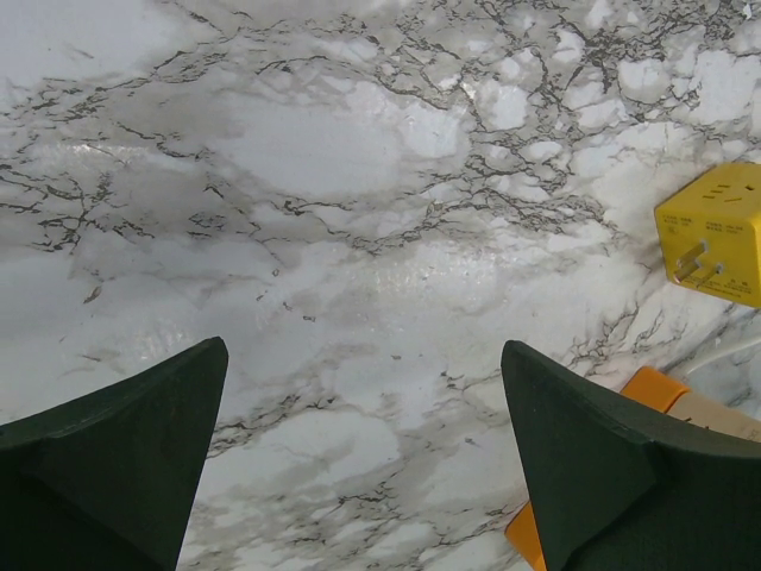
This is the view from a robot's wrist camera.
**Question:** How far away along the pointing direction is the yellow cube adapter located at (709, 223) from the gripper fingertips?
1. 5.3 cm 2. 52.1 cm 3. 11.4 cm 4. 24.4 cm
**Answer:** 3

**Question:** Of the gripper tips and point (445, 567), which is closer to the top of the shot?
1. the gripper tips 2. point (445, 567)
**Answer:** 1

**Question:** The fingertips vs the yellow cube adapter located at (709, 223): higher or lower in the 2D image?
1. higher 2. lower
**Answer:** 2

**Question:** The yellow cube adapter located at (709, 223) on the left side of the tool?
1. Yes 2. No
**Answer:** 2

